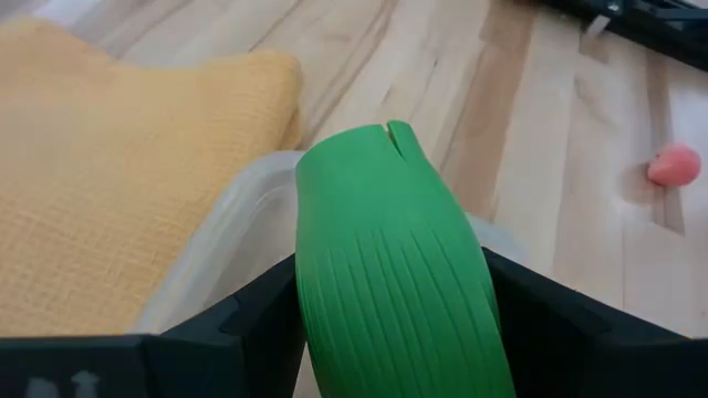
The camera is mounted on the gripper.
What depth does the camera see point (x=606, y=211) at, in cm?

23 centimeters

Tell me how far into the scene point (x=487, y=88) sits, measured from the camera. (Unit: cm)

27 centimeters

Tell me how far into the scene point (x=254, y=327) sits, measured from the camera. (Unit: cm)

6 centimeters

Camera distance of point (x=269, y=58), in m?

0.17 meters

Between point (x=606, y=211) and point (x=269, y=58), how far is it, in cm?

23 centimeters

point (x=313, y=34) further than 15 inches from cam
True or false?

False

